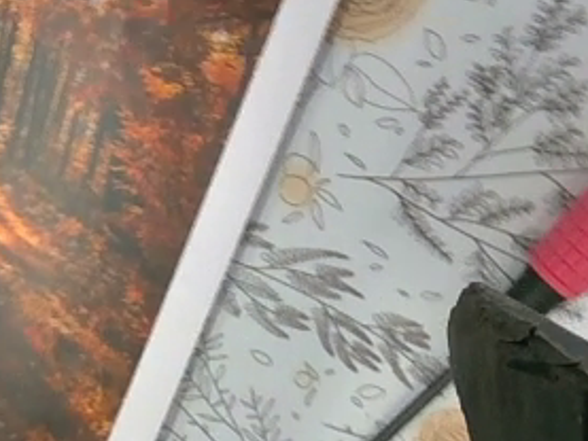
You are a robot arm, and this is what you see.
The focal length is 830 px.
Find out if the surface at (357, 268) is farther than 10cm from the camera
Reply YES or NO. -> YES
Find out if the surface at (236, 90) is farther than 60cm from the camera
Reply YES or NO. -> NO
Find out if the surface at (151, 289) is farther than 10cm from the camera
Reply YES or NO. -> YES
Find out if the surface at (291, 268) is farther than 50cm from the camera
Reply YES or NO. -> NO
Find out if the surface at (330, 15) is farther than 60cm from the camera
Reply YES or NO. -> NO
